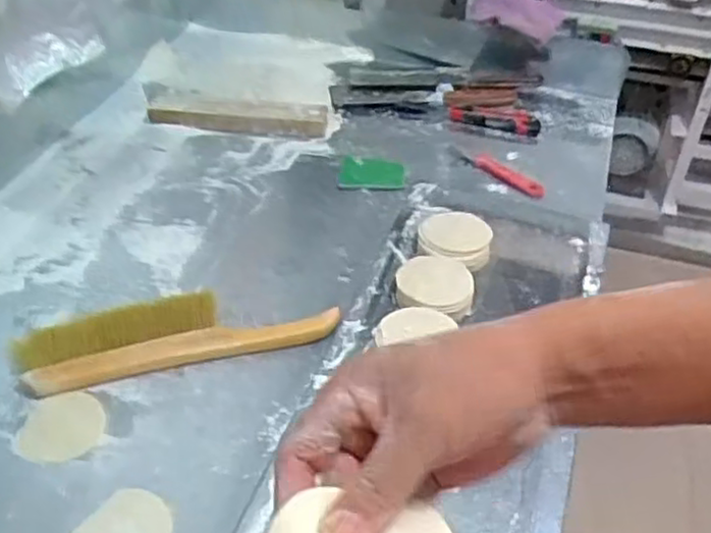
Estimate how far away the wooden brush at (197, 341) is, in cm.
80.4
